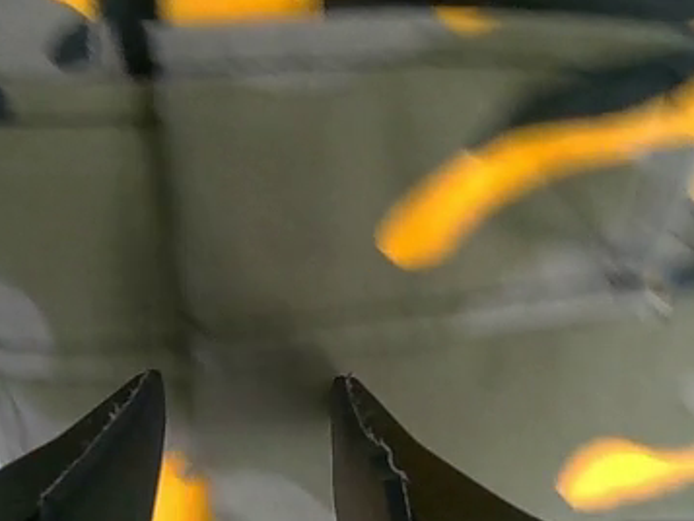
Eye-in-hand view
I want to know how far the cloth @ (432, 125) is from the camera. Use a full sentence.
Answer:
The scene depth at the cloth @ (432, 125) is 145 millimetres.
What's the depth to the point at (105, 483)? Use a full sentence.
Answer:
Measured from the camera, the point at (105, 483) is 92 millimetres away.
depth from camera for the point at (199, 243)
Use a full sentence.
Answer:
By my estimate, the point at (199, 243) is 148 millimetres from the camera.
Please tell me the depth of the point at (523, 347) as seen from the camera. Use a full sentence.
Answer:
Looking through the camera, the point at (523, 347) is about 166 millimetres away.
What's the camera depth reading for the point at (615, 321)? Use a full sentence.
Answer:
The estimated depth of the point at (615, 321) from the camera is 168 millimetres.
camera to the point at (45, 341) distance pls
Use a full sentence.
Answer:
From where the picture was taken, the point at (45, 341) is about 155 millimetres away.
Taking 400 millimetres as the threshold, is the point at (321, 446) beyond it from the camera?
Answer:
No
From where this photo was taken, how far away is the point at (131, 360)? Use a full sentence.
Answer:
The point at (131, 360) appears at a camera distance of 159 millimetres.
